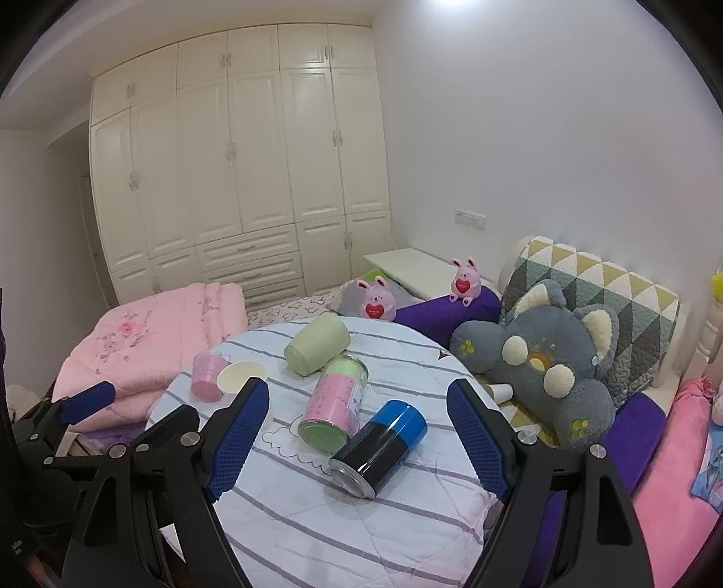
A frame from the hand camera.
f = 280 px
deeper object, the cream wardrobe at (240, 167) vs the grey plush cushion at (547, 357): the cream wardrobe
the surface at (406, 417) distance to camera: 29 centimeters
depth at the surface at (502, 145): 98 centimeters
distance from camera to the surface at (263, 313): 166 centimeters
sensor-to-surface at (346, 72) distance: 158 centimeters
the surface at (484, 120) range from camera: 100 centimeters
